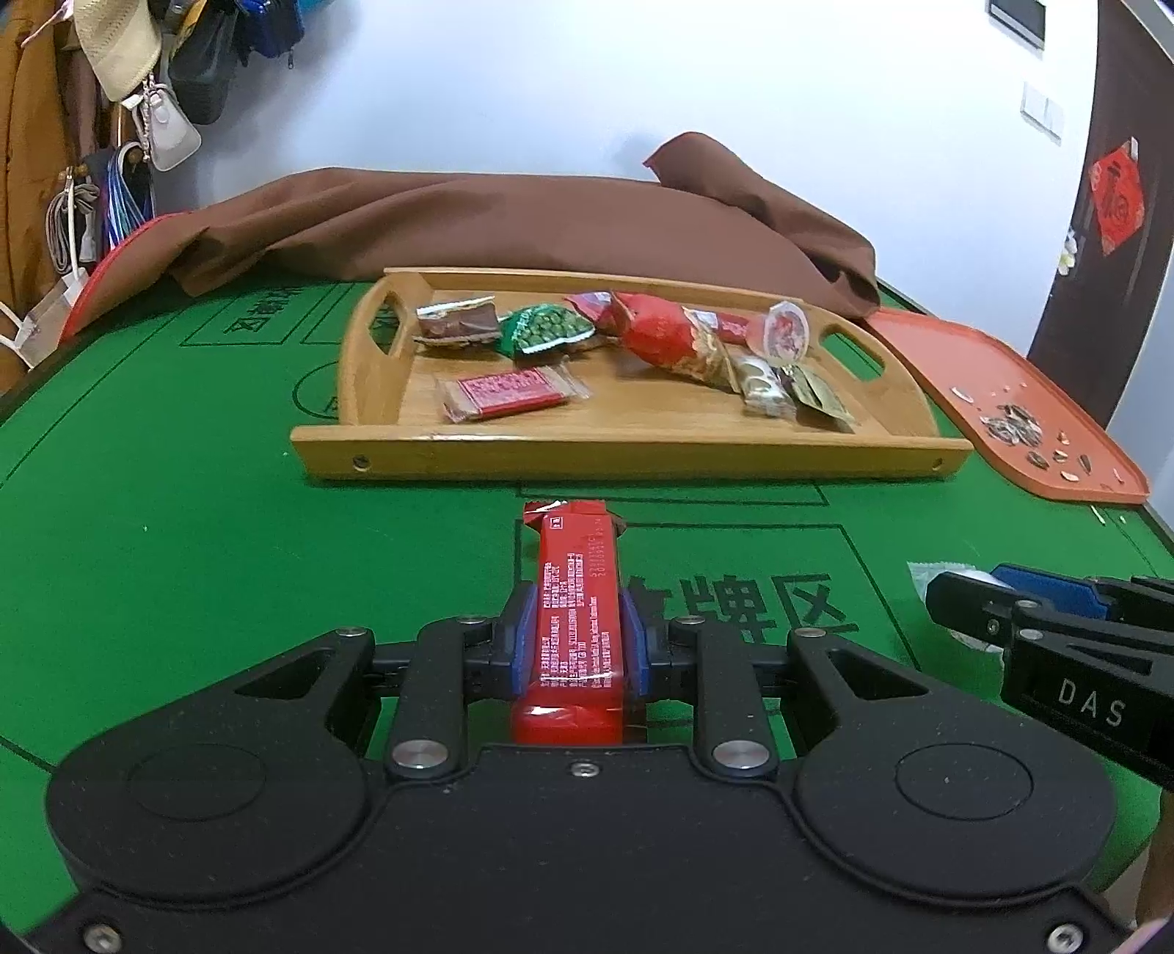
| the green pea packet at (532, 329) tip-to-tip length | 50 mm |
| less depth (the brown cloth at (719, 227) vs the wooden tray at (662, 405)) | The wooden tray |
